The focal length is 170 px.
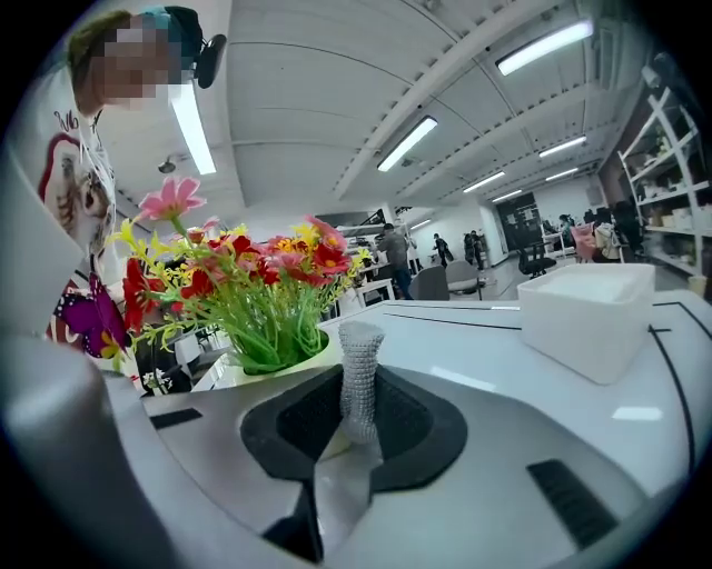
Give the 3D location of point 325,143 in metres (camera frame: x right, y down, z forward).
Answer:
(-0.502, -2.094, 2.069)

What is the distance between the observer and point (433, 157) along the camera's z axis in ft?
9.454

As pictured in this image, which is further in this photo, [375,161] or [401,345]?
[375,161]

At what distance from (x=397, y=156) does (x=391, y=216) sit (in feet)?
6.958

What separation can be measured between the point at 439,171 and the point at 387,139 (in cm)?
173.6

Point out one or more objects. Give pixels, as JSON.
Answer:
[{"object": "grey waffle cloth", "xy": [359, 379]}, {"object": "box", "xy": [584, 318]}]

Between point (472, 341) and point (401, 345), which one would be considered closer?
point (472, 341)

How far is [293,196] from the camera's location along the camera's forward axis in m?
3.264

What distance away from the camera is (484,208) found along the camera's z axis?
4518 millimetres

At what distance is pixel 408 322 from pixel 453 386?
225mm

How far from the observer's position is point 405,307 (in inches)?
19.85

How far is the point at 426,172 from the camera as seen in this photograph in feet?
11.364

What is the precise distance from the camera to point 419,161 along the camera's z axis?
2.611 metres

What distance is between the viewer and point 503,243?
15.430ft

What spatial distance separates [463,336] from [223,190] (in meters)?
3.630

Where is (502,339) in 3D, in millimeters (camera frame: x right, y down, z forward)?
(189, 74, 175)

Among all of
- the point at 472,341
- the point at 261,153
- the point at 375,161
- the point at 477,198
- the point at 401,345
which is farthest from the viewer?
the point at 477,198

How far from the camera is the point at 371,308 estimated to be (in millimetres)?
616
